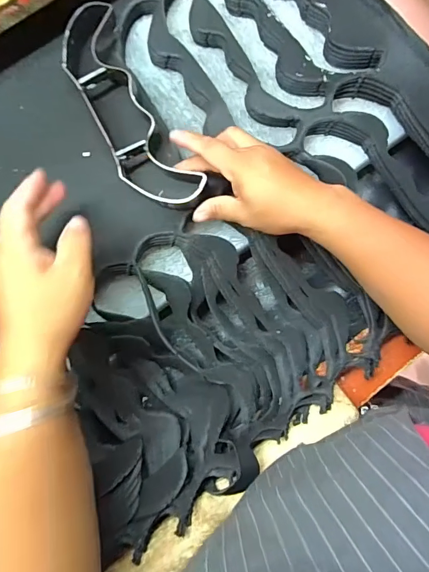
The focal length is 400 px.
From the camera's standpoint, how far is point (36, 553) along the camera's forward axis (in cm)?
29.4

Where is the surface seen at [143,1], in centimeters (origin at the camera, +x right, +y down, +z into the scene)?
(-7.6, -30.5, 41.1)

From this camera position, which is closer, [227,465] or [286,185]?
[286,185]

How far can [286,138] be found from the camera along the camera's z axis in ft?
1.377

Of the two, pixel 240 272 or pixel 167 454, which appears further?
pixel 240 272

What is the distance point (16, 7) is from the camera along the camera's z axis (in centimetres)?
37.2

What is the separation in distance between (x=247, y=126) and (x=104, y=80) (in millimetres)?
155

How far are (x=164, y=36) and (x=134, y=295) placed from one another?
0.275 meters

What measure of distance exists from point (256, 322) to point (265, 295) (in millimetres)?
43

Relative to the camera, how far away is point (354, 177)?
39.1 centimetres

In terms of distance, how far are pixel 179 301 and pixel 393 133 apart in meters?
0.292

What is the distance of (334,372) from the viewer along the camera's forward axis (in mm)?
392

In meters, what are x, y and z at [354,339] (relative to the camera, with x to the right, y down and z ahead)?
(0.148, 0.056, 0.417)

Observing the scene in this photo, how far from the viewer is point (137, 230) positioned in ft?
1.373

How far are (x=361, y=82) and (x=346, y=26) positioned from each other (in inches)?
2.56

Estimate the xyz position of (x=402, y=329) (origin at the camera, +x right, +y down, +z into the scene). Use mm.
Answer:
(177, 41, 364)

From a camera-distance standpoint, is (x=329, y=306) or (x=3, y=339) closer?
(x=3, y=339)

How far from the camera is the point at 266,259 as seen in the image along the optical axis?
405 mm

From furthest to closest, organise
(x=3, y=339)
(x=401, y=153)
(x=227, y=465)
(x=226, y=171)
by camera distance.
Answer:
(x=401, y=153)
(x=227, y=465)
(x=226, y=171)
(x=3, y=339)

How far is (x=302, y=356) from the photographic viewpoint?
408mm

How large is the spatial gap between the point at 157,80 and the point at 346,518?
434 mm

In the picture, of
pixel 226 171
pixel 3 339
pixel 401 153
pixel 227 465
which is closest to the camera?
pixel 3 339

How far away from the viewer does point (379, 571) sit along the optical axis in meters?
0.203
